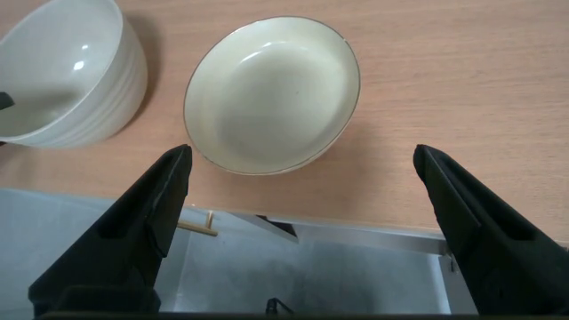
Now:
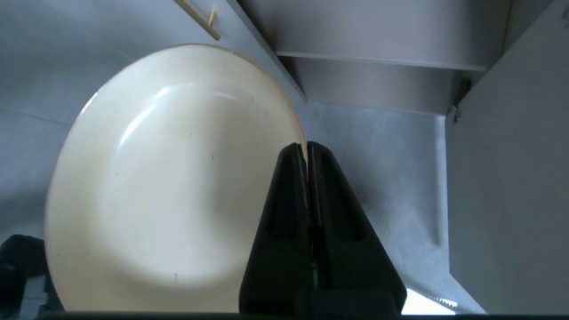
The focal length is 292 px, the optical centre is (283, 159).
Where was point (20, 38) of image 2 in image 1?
[13, 226]
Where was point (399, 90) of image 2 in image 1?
hidden
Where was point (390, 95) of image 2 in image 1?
[385, 235]
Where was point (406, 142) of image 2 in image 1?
[406, 277]
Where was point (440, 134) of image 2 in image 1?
[439, 268]
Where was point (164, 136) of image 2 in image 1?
out of view
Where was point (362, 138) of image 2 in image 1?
[361, 273]
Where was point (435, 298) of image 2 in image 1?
out of view
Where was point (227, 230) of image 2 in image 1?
out of view
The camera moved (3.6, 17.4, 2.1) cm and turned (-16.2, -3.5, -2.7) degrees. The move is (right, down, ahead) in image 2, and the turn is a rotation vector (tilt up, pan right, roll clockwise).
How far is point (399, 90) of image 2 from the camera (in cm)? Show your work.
In image 1: hidden, so can't triangulate
Depth by eye ≈ 80.2 cm
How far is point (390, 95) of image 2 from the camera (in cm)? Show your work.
In image 1: (385, 235)
Lens distortion: small
With the camera's turn undone = (385, 235) rotated by (16.2, 3.5, 2.7) degrees = (400, 157)
Shift in y = 157 - 95 = 62 px
Pixels from centre = 157 - 159 = -2 px
Depth = (focal length × move down - pixels from centre × move ahead) / shift = (292 × 17.4 - (-2) × 2.1) / 62 = (5080.8 - (-4.2)) / 62 = 5085 / 62 = 82.0 cm
